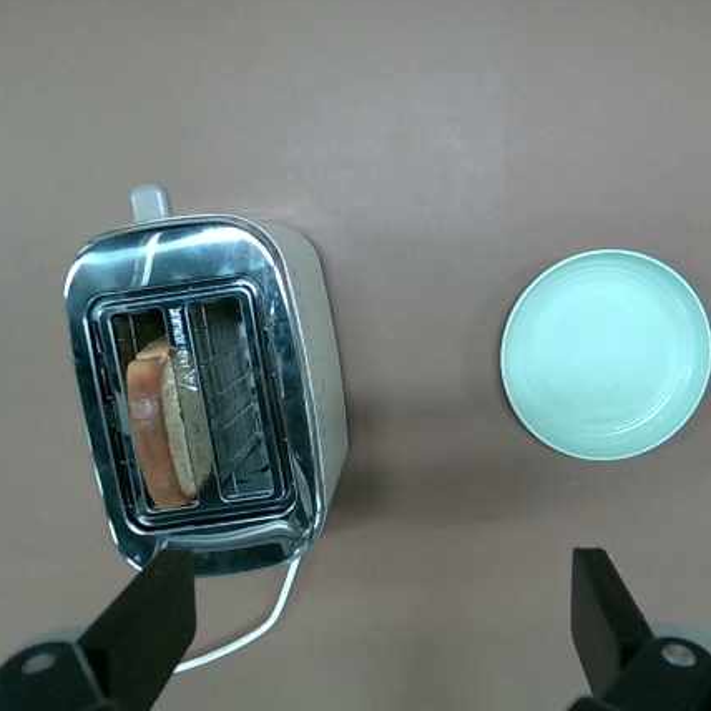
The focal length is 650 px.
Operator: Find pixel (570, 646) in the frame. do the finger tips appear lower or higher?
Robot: In the frame, the finger tips appear higher than pixel (570, 646).
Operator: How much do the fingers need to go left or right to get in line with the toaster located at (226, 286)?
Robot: 0.12 meters left, more or less.
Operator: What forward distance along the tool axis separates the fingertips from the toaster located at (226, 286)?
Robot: 0.26 meters more.
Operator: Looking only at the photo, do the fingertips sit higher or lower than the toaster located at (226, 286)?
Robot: The fingertips are lower in the photo.
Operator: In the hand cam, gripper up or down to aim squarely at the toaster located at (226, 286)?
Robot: That's a move up.
